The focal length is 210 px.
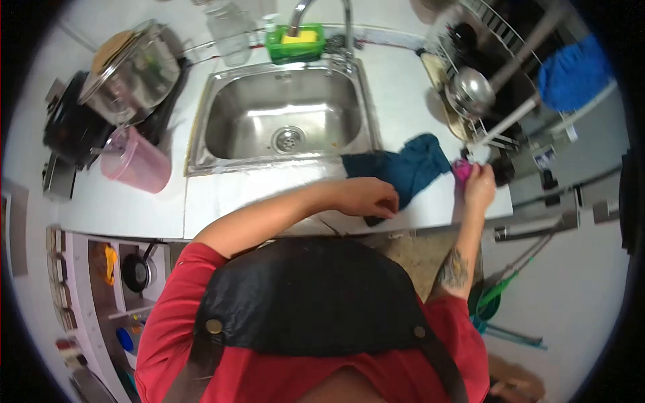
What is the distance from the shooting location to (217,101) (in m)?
0.485

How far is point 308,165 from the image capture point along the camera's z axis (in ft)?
1.397

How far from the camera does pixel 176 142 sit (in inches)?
17.16

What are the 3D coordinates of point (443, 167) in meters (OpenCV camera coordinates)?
(0.289, -0.082, 0.421)

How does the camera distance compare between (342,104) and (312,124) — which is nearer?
(342,104)

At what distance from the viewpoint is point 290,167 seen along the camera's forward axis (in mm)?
423

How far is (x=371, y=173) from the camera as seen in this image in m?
0.418

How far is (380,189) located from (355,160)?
14.3cm

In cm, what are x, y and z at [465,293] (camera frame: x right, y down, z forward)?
(27.4, 17.1, 29.1)

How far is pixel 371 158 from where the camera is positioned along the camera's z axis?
42.7 centimetres

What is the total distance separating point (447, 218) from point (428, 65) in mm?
486

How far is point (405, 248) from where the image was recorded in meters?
1.248

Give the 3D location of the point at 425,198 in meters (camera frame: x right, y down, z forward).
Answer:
(0.227, -0.008, 0.407)

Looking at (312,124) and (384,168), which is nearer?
(384,168)

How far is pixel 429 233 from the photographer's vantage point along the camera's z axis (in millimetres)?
1221

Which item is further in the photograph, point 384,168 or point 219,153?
point 219,153

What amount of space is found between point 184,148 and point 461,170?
66.4 cm

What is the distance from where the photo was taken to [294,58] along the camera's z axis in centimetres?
48.0

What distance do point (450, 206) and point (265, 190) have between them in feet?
1.340

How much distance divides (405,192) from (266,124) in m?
0.535

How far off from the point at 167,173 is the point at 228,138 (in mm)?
234
